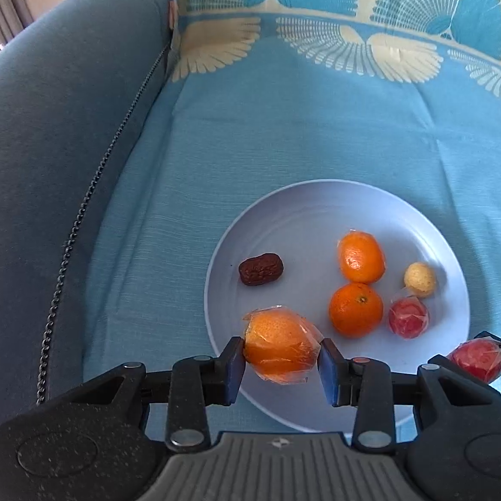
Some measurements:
Q1. i wonder if the wrinkled dark red date located at (265,268) is wider than 4 cm
A1. No

Q2. The wrinkled dark red date located at (265,268) length, in centimeters? Reply in plain English.
A2. I'd guess 3.2 cm.

Q3. Not the pixel distance, the real one: how far is the small beige round fruit located at (419,276) from the pale round plate located at (300,222), in centimeters? Reply in plain English.
A3. That's roughly 10.5 cm.

Q4. How far does the small beige round fruit located at (419,276) lie from the point of view of this shot, in centimeters? Reply in plain English.
A4. 23.0 cm.

Q5. Tell me the distance from the viewpoint to the pale round plate located at (300,222). I need it in centimeters. Reply in plain English.
A5. Somewhere near 25.8 cm.

